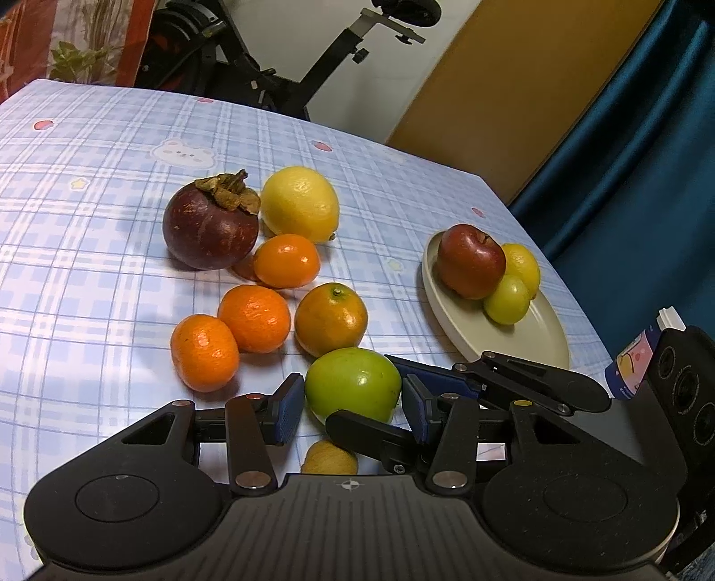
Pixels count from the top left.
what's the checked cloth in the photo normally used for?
covering a table
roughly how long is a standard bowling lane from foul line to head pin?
60 feet (about 18.3 m)
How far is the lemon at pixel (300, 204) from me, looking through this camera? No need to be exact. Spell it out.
Two hundred twenty-two millimetres
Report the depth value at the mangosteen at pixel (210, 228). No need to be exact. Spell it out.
One hundred seventy-one millimetres
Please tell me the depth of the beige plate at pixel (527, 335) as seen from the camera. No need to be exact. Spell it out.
Three hundred twenty-six millimetres
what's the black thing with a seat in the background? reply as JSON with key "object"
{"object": "exercise bike"}
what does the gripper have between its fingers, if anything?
a round green fruit
